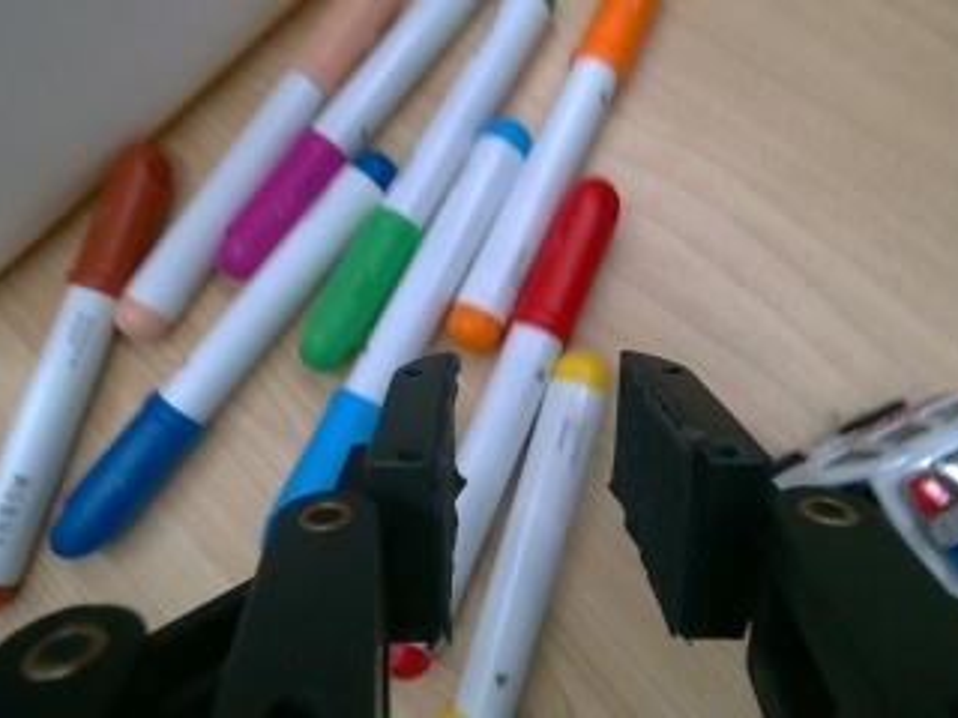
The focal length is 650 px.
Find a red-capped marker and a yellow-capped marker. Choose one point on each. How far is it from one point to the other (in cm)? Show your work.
Red-capped marker: pixel (570, 261), depth ≈ 16.9 cm
Yellow-capped marker: pixel (537, 525), depth ≈ 15.4 cm
Gap across the image ≈ 6.5 cm
Depth gap = 16.9 - 15.4 = 1.5 cm
Straight-line distance = √(gap across the image² + depth gap²) = √(6.5² + 1.5²) = 6.7 cm
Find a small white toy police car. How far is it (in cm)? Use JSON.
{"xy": [956, 495], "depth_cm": 12.4}
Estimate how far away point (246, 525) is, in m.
0.173
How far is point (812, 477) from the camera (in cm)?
13.8
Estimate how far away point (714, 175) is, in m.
0.186
